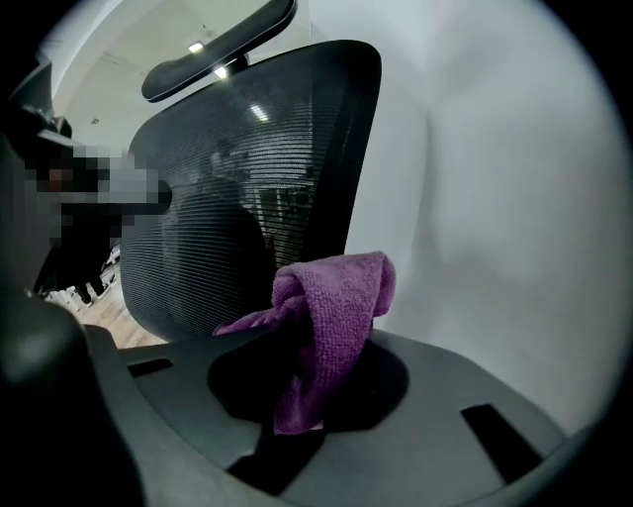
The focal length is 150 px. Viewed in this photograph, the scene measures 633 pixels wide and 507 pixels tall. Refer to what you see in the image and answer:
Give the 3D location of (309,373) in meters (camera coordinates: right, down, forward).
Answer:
(-0.002, 0.072, 0.071)

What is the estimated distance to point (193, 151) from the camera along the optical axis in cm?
15.9

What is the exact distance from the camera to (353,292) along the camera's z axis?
0.232 ft

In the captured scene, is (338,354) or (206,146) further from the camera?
(206,146)

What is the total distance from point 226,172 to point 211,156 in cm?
4.2

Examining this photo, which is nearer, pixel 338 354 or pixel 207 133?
pixel 338 354

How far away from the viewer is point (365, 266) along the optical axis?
8.1 cm

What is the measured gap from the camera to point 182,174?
16.4 centimetres

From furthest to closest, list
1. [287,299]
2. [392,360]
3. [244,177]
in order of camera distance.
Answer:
[244,177]
[287,299]
[392,360]

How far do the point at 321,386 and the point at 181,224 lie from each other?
24.1 centimetres

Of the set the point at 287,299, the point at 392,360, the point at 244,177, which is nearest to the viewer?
the point at 392,360

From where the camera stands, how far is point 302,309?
0.08m

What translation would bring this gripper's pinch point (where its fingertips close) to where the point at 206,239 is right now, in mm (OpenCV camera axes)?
(-123, -65, 55)

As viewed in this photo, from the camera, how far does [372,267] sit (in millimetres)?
81

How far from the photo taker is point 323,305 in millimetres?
67

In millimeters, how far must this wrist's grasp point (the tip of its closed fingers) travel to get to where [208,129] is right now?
272

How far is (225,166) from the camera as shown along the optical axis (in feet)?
0.50

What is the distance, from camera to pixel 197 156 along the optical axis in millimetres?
158

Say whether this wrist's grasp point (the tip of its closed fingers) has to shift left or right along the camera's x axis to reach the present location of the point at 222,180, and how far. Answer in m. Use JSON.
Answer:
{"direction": "left", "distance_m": 0.101}

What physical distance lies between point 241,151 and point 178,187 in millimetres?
118

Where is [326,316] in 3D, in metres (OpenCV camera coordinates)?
(0.007, 0.031, 0.065)

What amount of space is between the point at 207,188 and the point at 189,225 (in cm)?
5.5

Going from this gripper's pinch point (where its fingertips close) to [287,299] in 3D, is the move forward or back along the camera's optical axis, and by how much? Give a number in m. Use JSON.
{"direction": "back", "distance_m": 0.023}

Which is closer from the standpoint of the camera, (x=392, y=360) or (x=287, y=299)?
(x=392, y=360)

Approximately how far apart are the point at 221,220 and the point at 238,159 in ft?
0.24

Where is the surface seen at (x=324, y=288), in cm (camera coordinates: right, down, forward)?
(0.6, 1.9, 7.0)

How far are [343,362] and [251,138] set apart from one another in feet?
0.72
